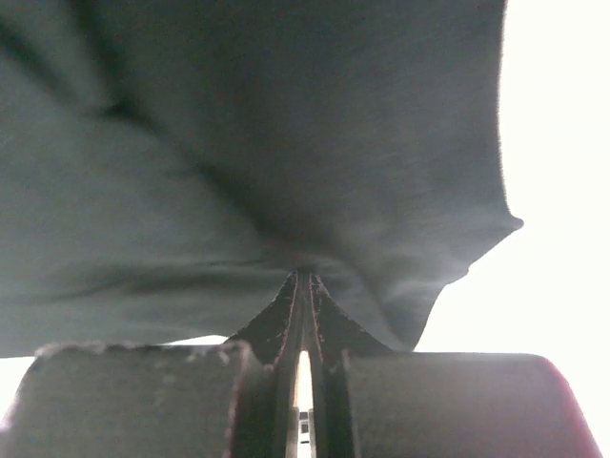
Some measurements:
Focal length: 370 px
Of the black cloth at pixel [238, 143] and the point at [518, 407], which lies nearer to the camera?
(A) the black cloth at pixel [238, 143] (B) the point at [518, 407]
(B) the point at [518, 407]
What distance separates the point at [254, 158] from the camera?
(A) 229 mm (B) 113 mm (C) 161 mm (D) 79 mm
(B) 113 mm
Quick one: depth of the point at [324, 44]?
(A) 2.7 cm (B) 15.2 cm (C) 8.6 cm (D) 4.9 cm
(C) 8.6 cm
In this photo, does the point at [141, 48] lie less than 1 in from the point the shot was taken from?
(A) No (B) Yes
(A) No
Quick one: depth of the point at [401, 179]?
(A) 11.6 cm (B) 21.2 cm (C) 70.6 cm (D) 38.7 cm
(A) 11.6 cm
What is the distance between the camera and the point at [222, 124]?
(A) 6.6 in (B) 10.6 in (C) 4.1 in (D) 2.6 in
(C) 4.1 in
